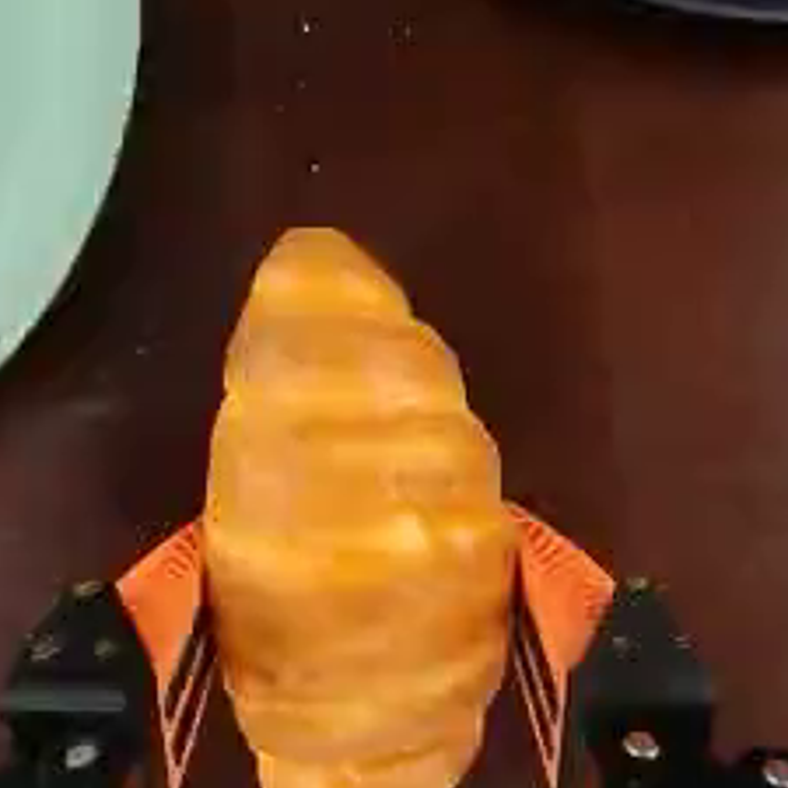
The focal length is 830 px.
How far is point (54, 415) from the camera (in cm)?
21.3
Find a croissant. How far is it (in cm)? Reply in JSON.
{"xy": [351, 530], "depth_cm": 14.9}
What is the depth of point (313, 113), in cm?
21.2
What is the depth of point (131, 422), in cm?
21.3
